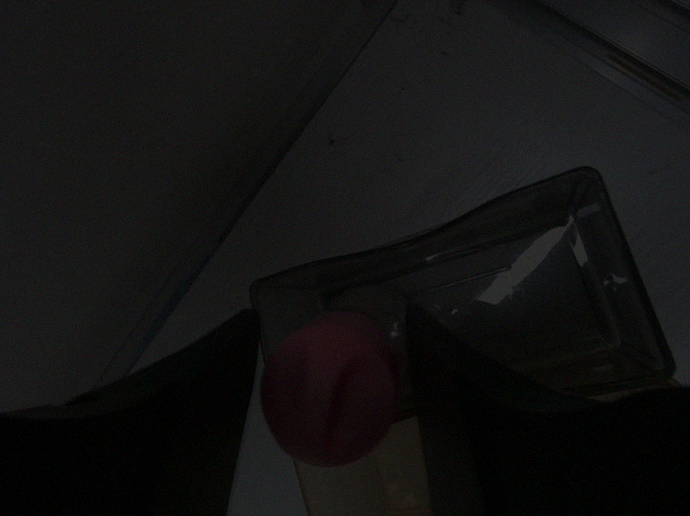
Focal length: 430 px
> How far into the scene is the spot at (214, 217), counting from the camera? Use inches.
About 12.1 inches.
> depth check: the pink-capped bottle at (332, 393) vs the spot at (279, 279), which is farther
The spot at (279, 279).
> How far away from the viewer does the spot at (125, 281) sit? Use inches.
About 11.8 inches.
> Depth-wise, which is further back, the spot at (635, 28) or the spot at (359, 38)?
The spot at (359, 38).
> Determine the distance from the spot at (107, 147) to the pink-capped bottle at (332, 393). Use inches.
About 7.1 inches.
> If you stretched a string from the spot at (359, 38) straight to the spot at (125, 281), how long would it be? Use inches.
About 9.0 inches.
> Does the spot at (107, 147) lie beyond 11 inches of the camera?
No.
